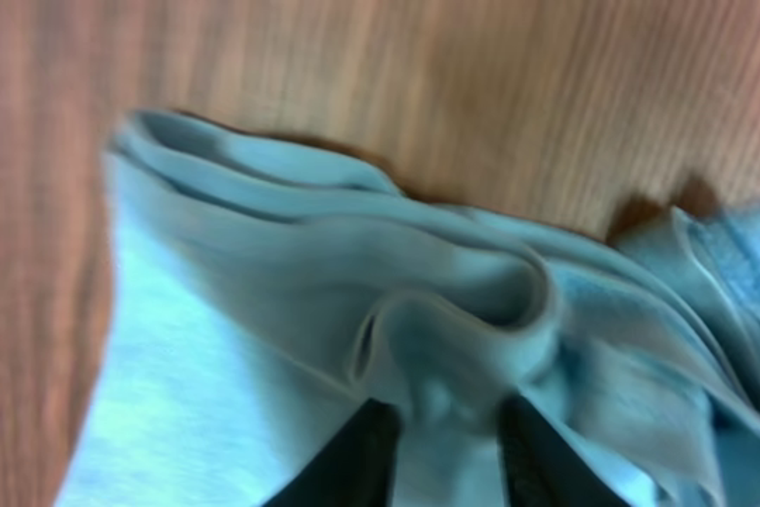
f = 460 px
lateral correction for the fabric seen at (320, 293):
Left.
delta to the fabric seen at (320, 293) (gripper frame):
Left 27 mm, up 22 mm and forward 13 mm.
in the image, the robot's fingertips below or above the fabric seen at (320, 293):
Below.
